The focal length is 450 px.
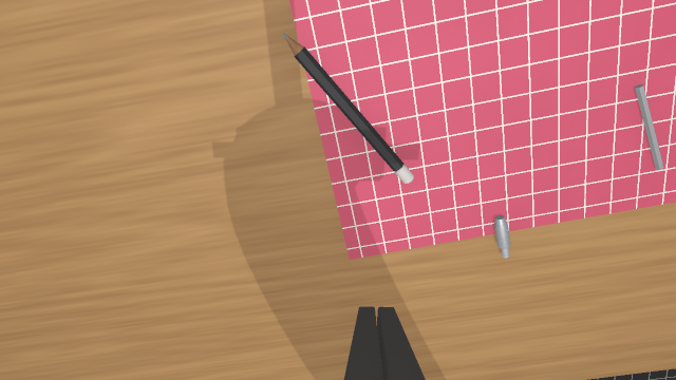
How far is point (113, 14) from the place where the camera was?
0.927ft

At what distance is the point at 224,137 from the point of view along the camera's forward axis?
31.7 centimetres

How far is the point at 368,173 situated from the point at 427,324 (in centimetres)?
15.3

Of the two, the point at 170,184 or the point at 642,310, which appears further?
the point at 642,310

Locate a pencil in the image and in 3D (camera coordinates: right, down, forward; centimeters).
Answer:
(350,110), at (0.8, -5.3, 29.8)

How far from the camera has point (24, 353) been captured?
0.399 m

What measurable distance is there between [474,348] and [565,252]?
0.117 m

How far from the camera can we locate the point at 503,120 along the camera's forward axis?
12.23 inches

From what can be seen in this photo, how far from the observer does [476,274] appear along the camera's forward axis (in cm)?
36.7

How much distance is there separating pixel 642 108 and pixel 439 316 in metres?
0.218

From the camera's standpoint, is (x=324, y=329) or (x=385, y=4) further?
(x=324, y=329)

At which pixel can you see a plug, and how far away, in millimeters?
(502, 235), 338 millimeters

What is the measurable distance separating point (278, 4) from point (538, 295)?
305 millimetres

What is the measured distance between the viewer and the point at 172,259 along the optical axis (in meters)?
0.359

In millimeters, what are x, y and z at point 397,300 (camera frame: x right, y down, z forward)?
(50, 93, 377)

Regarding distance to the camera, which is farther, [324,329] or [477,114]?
[324,329]

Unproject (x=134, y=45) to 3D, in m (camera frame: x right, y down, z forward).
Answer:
(-0.132, -0.093, 0.291)

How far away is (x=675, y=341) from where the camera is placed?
39.8cm

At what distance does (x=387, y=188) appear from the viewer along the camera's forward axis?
0.332 meters
